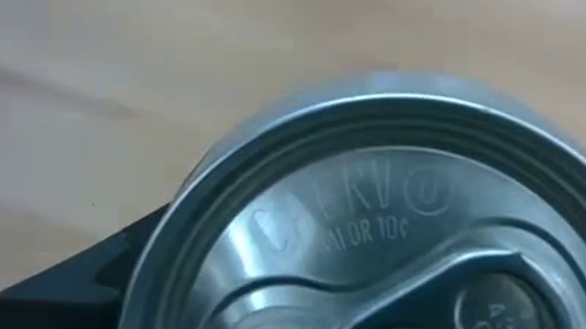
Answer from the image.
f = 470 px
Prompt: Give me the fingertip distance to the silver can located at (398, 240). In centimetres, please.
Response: I'd put it at 4 centimetres.

